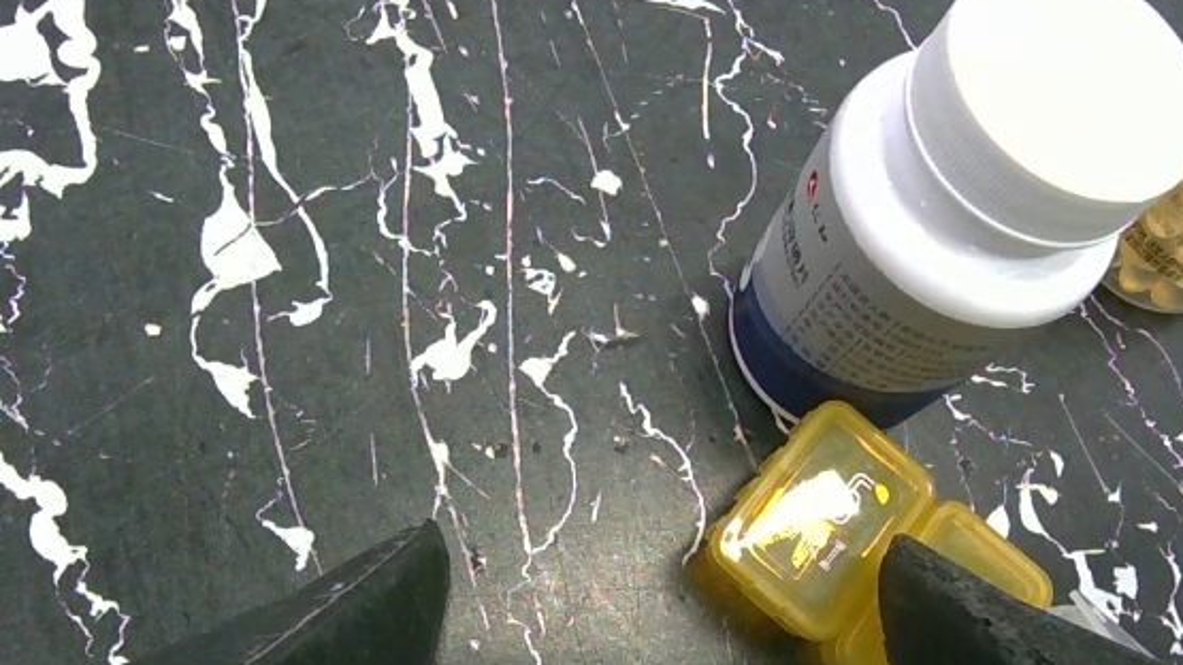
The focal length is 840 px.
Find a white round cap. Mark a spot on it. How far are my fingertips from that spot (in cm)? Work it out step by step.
Where the fingertips would meet: at (656, 558), depth ≈ 14.9 cm
White round cap: at (1054, 94), depth ≈ 10.7 cm
Ahead = object depth - fingertip depth = 10.7 - 14.9 = -4.2 cm
Right of the fingertips ≈ 5.2 cm
Down from the fingertips ≈ -6.5 cm
Total distance = sqrt(ahead^2 + right^2 + down^2) = sqrt((-4.2)^2 + 5.2^2 + (-6.5)^2) = 9.3 cm
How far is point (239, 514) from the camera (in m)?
0.15
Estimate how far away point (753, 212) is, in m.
0.20
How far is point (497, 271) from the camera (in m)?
0.18
